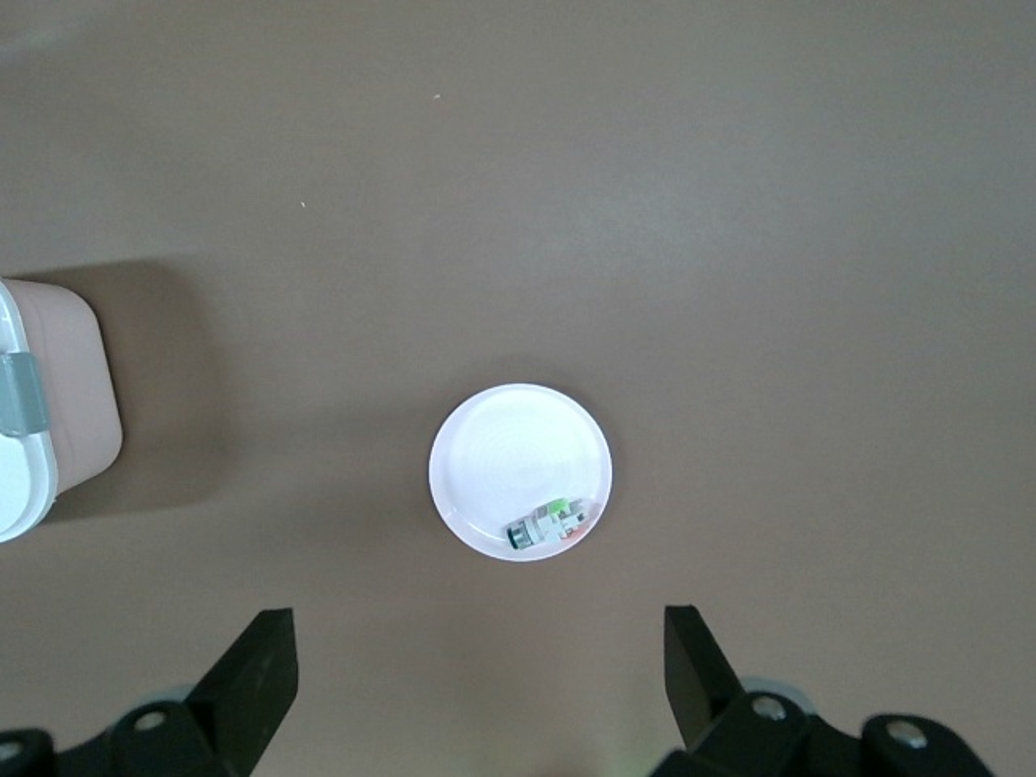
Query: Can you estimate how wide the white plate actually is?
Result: Approximately 18.3 centimeters
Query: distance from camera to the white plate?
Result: Approximately 64.0 centimeters
